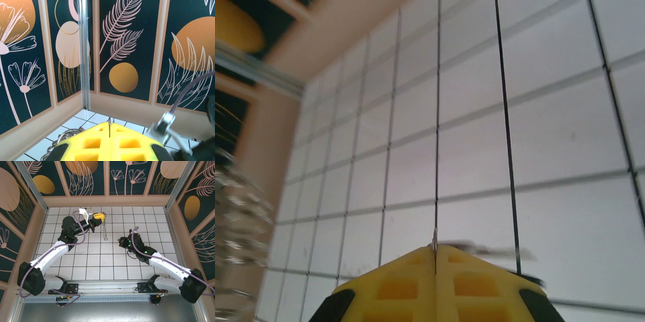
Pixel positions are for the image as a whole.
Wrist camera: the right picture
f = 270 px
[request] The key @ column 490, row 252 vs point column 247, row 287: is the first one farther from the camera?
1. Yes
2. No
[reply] 2
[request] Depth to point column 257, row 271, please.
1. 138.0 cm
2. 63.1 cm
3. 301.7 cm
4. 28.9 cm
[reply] 2
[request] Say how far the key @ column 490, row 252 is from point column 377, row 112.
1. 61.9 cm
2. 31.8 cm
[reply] 2
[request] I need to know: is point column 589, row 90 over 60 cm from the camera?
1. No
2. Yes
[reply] 1
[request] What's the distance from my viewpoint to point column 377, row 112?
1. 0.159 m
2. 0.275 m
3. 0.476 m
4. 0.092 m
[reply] 3
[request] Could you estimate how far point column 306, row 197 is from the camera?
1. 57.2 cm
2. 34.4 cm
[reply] 1
